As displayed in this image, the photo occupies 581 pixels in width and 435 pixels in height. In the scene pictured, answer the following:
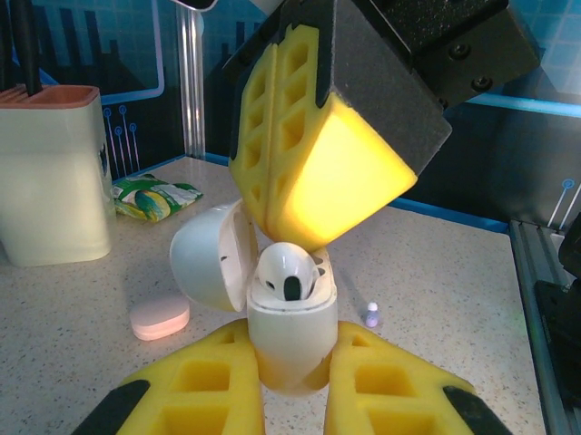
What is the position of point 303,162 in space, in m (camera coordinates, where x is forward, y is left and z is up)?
(0.083, -0.003, 0.013)

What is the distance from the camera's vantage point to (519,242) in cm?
58.0

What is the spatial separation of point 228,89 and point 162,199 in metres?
0.371

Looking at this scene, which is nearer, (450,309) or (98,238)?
(450,309)

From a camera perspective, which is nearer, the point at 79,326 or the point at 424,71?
the point at 424,71

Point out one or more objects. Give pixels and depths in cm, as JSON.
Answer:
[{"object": "white charging case", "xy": [290, 340], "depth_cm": 7.0}]

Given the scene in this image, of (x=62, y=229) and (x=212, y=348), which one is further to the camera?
(x=62, y=229)

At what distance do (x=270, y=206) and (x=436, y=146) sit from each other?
0.051 meters

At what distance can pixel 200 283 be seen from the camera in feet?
0.235

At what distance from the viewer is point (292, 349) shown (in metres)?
0.070

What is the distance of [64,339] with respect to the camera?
0.347 metres

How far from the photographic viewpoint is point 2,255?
1.517 feet

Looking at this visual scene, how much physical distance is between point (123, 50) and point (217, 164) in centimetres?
31.2

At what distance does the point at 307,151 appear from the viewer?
8.3 centimetres

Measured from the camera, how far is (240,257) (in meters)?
0.083

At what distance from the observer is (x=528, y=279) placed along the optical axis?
48.7 cm

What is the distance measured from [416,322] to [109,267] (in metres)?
0.385

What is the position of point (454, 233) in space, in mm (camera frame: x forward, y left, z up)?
(600, -279, -28)
